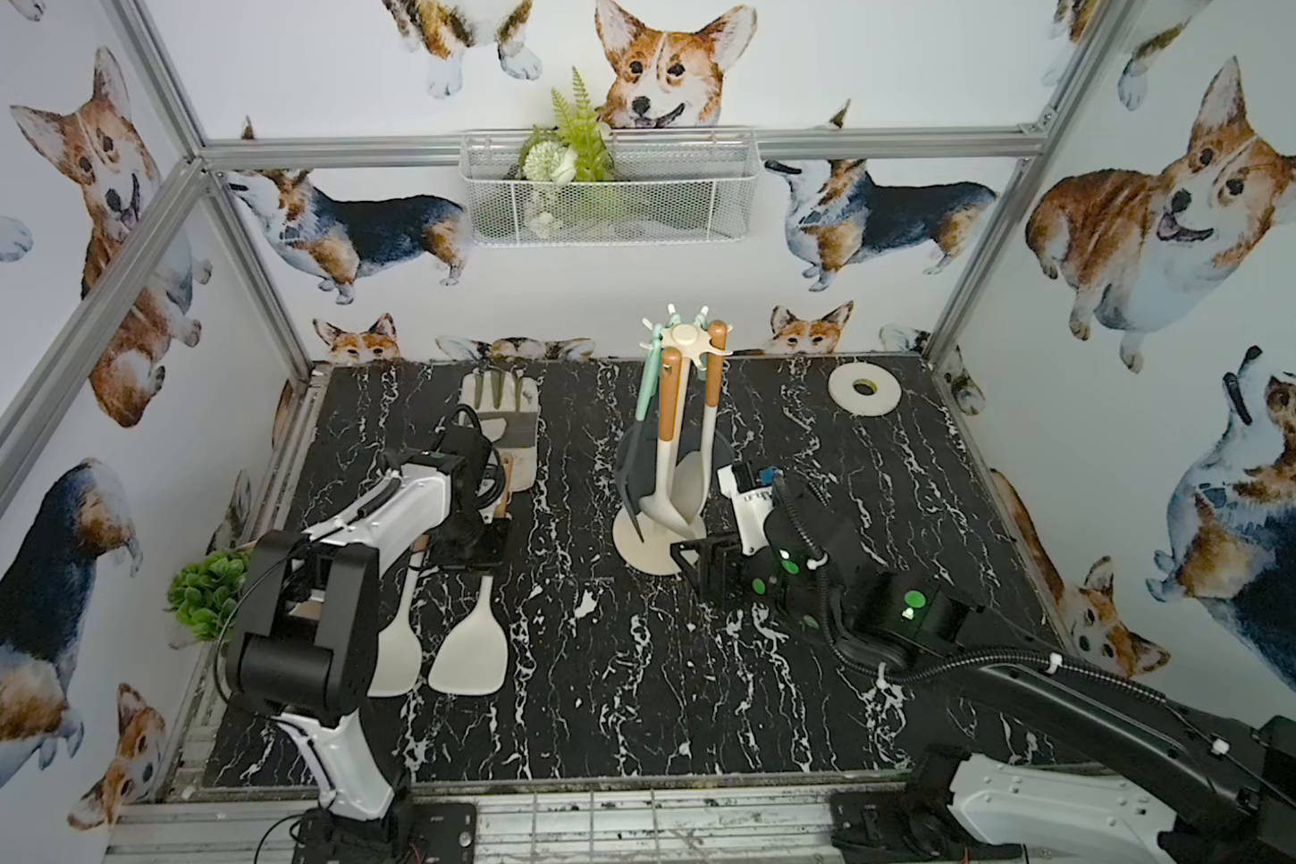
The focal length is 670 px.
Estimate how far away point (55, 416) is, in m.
0.646
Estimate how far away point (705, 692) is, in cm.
85.9
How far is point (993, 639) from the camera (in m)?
0.506
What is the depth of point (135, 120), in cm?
83.1
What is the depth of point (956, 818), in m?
0.635
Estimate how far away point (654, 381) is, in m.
0.717
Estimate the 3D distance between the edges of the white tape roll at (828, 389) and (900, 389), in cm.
12.5
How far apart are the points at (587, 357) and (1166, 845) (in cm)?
99.0
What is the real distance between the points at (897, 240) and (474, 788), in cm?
102.4
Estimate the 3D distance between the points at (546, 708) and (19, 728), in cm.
53.5
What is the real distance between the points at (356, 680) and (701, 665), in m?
0.513
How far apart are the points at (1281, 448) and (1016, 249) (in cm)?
49.3
